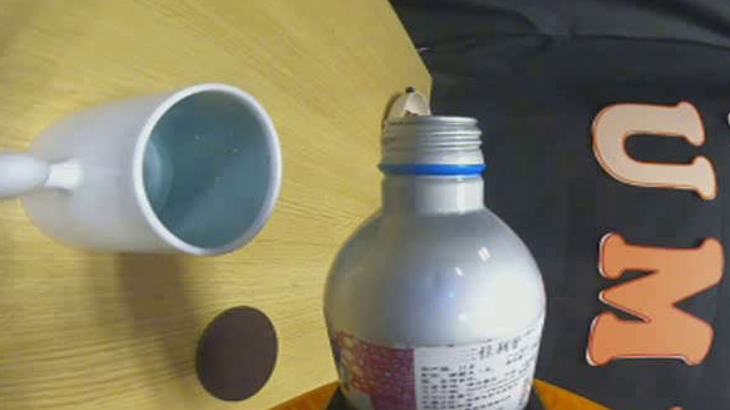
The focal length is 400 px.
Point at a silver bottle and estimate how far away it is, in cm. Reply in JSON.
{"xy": [434, 302], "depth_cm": 9.5}
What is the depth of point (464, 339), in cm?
9.6
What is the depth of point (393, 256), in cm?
10.1
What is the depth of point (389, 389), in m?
0.104
